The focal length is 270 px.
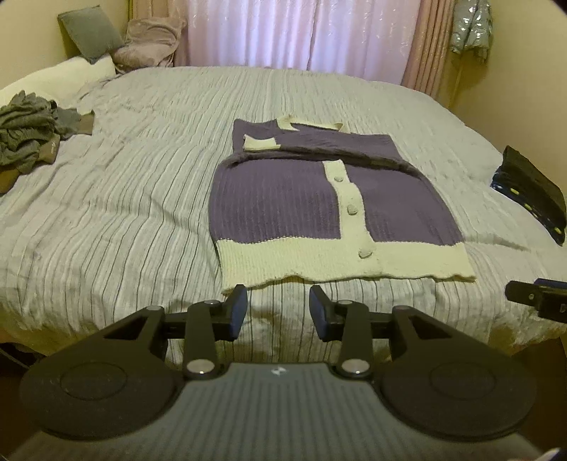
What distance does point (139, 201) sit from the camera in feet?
1.32

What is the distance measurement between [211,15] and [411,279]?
80.70 inches

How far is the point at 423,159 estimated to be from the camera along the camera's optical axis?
645mm

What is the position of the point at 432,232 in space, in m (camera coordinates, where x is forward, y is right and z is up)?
(0.400, 0.264, -0.013)

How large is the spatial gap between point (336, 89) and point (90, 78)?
1.27 m

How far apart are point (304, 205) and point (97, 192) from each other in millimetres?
384

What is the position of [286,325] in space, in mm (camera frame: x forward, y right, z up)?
(282, 9, -113)

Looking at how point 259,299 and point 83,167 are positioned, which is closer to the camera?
point 259,299

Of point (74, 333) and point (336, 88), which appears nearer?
point (74, 333)

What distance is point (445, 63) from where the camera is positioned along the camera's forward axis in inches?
61.26

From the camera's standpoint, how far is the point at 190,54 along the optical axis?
161.6cm

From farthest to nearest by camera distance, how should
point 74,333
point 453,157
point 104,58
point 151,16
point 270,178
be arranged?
point 151,16
point 104,58
point 453,157
point 270,178
point 74,333

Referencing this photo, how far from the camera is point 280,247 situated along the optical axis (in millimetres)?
340

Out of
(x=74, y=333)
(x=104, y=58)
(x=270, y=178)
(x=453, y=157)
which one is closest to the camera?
(x=74, y=333)

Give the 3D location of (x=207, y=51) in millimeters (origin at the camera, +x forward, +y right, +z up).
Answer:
(1618, -534, 1296)

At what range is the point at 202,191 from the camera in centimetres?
43.2

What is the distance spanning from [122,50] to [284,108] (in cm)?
127.3

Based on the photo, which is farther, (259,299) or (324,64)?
(324,64)

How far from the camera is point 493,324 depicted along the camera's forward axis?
29.0 centimetres

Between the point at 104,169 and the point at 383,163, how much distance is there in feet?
2.03

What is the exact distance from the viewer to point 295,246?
34.2cm

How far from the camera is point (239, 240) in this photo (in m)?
0.35

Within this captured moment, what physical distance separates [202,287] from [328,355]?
172mm
